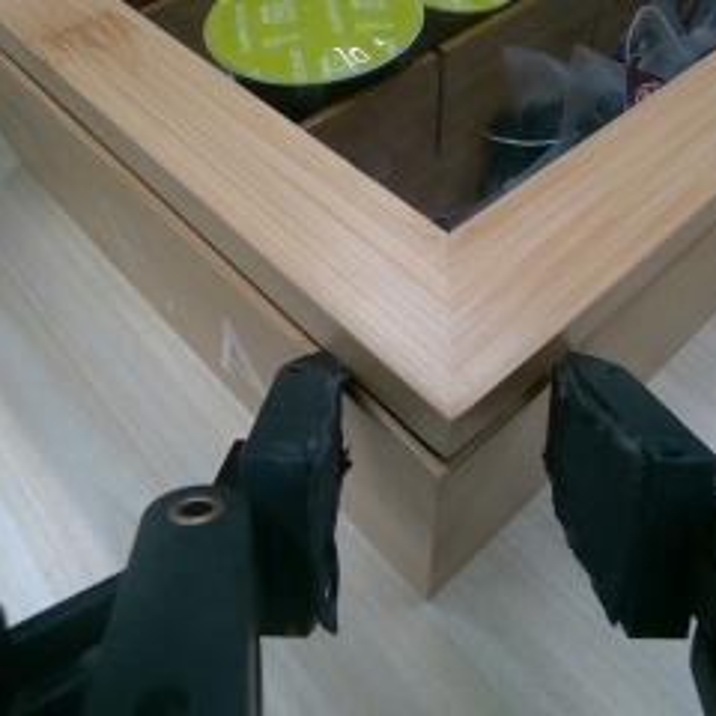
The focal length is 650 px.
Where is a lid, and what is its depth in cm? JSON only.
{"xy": [290, 43], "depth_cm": 14.9}
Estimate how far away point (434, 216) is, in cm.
20.0
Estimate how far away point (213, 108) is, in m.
0.11
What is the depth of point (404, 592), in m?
0.16
